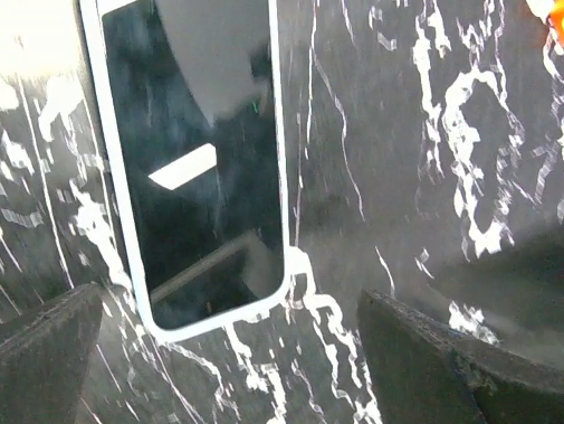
the phone @ (183, 45) left-right relation to gripper: left
depth reading for the phone @ (183, 45): 0.17 meters
